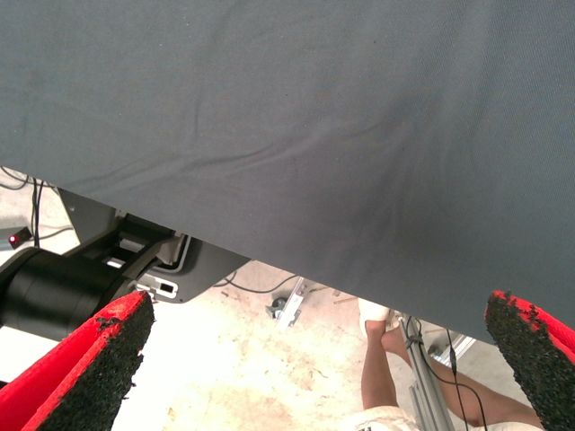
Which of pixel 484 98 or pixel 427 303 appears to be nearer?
pixel 484 98

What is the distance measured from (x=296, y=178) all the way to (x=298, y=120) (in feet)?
0.141

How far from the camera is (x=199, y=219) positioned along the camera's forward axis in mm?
282

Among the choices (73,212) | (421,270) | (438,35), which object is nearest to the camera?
(438,35)

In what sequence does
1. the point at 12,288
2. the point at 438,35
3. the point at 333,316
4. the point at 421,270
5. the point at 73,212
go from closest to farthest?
the point at 438,35 → the point at 421,270 → the point at 12,288 → the point at 73,212 → the point at 333,316

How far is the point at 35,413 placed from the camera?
0.061 metres

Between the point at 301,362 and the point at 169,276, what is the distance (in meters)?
0.894

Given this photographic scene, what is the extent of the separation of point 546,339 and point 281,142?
0.202 metres

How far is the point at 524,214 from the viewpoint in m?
0.258

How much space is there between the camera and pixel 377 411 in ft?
3.044

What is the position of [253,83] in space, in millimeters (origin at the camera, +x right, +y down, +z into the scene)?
(-26, -85, 232)

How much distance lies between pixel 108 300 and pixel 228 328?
1007mm

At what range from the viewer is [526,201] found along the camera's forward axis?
0.832ft

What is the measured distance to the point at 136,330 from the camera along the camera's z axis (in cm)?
8.5

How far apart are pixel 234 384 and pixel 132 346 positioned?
1689 millimetres

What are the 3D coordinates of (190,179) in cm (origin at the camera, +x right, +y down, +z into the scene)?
(-8.0, -2.4, 26.7)

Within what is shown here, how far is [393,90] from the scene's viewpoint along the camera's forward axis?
0.746 ft

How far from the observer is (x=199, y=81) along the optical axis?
233mm

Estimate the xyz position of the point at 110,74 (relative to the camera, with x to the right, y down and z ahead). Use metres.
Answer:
(-0.125, -0.093, 0.235)

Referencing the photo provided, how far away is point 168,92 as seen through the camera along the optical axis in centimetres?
23.8

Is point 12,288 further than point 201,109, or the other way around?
point 12,288

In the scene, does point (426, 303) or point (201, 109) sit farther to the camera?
point (426, 303)

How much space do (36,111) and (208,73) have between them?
5.34 inches
